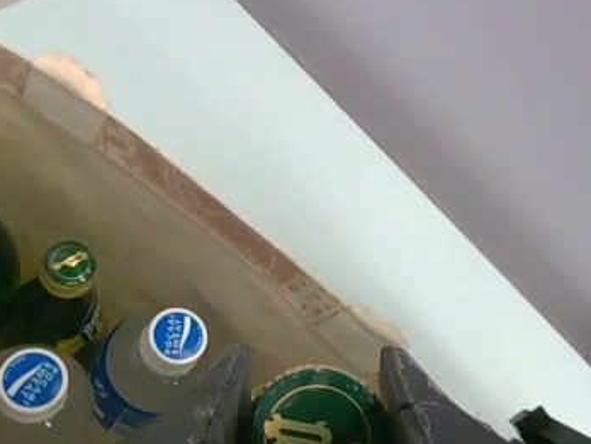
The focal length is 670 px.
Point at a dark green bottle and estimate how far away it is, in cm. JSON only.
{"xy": [53, 310], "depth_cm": 35.8}
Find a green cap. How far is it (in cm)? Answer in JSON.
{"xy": [316, 441], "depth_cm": 9.3}
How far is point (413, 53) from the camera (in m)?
0.677
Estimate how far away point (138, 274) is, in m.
0.394
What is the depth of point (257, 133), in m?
0.652
